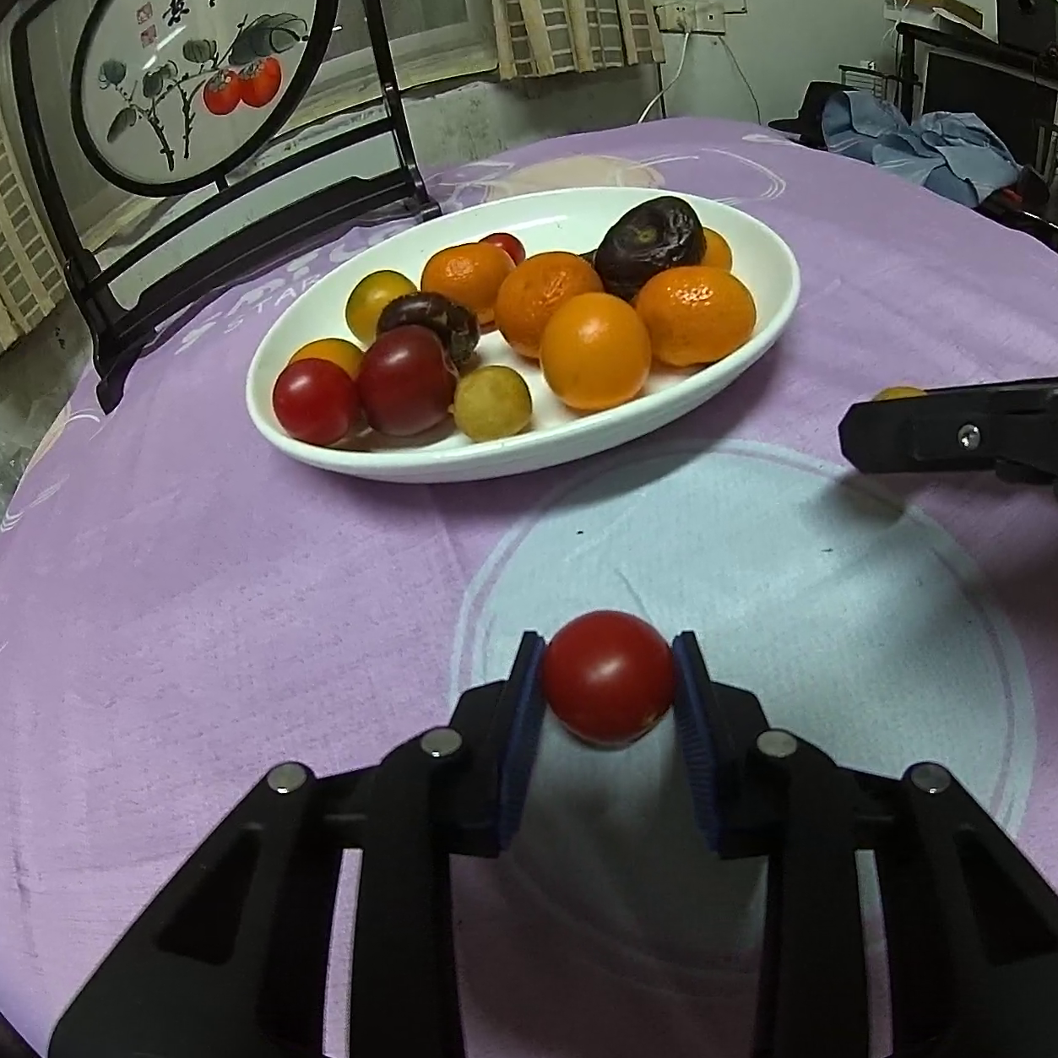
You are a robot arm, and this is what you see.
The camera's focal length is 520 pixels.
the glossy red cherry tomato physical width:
2.9 centimeters.
